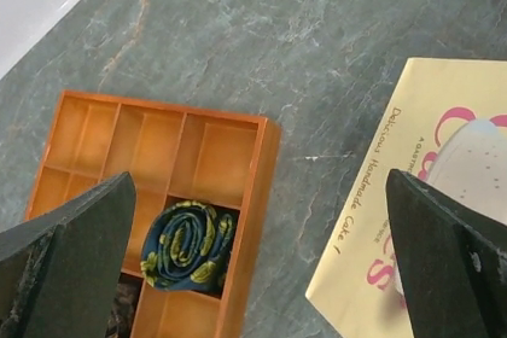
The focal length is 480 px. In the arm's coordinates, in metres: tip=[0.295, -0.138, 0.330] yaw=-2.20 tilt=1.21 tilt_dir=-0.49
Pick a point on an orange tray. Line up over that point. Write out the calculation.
Orange tray: pixel (187, 158)
Spot straight below the gripper: (386, 242)
Offset right in the picture ≈ -0.194 m
Offset up in the picture ≈ 0.089 m
Picture right, in the arm's axes = (cos(yaw), sin(yaw)) = (cos(-2.20), sin(-2.20)) = (-0.589, -0.808)
Picture up, in the arm's axes = (-sin(yaw), cos(yaw)) = (0.808, -0.589)
Move = offset right * picture right + offset up * picture up = -0.194 * (-0.589, -0.808) + 0.089 * (0.808, -0.589) = (0.186, 0.104) m
Target = tip + move = (0.295, -0.138) + (0.186, 0.104) = (0.481, -0.034) m
Distance to move = sqrt(0.186^2 + 0.104^2) = 0.213 m
Lined up before moving (within 0.02 m)? 0.213 >= 0.02, so no
